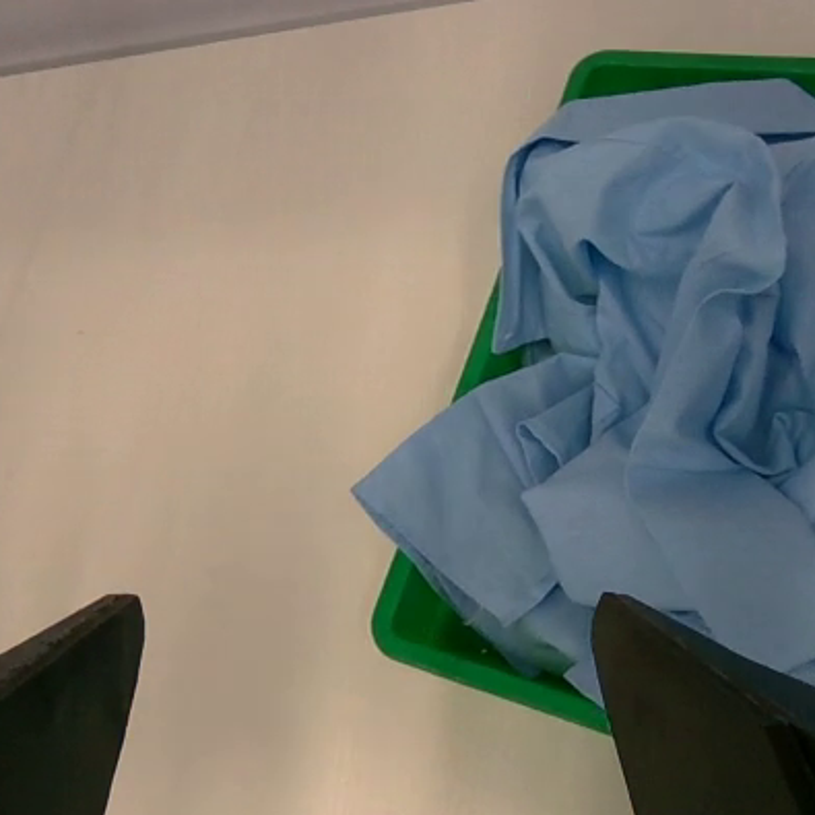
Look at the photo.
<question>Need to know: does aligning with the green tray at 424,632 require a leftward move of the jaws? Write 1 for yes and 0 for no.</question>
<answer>0</answer>
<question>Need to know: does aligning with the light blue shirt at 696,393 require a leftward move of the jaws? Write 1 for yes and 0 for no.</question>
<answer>0</answer>
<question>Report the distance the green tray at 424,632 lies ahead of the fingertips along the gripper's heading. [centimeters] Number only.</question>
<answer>14.0</answer>
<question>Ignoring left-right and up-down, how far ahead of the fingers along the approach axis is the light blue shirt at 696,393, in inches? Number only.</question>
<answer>6.5</answer>
